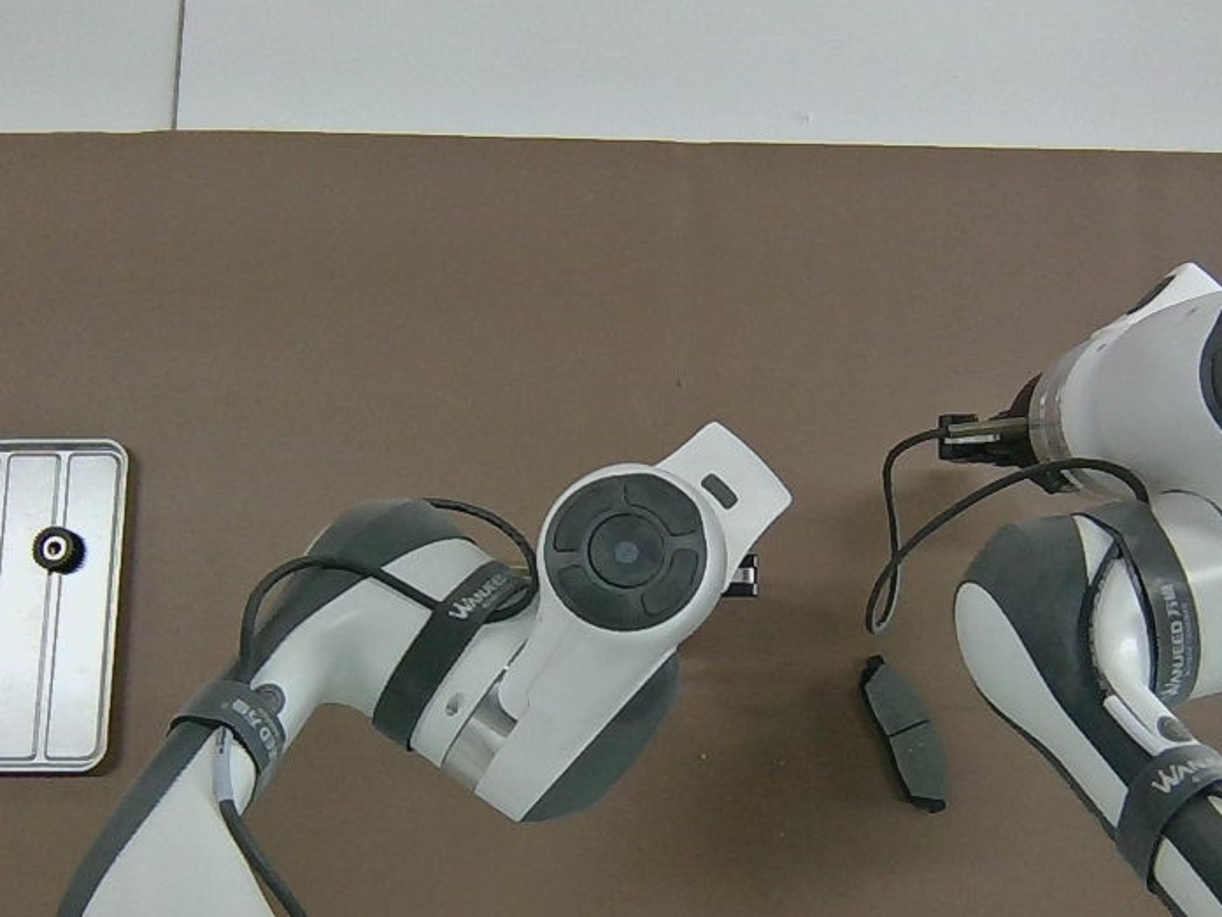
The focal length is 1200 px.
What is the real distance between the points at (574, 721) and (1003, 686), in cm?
43.6
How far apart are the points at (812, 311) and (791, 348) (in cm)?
3.5
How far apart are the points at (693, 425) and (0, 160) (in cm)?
57.5
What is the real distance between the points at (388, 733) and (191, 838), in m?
0.132
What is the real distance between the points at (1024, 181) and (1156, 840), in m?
0.630
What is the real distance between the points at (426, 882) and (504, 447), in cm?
32.0
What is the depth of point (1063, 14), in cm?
95.9
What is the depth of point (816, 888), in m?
0.853
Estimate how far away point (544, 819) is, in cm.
56.4
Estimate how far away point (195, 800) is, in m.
0.471
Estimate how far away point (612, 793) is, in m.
0.561
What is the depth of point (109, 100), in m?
0.932
